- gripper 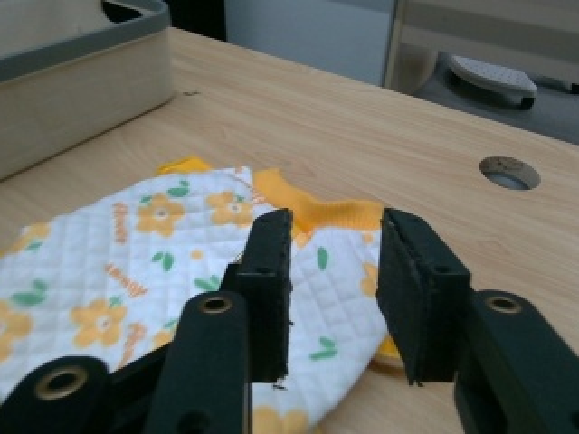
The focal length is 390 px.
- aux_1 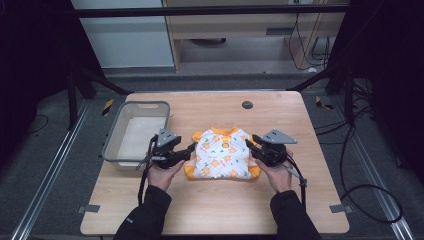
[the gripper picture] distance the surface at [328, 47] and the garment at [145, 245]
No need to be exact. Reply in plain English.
roughly 131 cm
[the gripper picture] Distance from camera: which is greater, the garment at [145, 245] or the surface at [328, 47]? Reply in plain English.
The surface at [328, 47], it's more distant.
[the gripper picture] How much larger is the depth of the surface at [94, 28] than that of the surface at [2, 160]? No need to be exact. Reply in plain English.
By about 14 cm.
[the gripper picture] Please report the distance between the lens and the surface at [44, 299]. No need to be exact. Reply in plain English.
Roughly 20 cm.
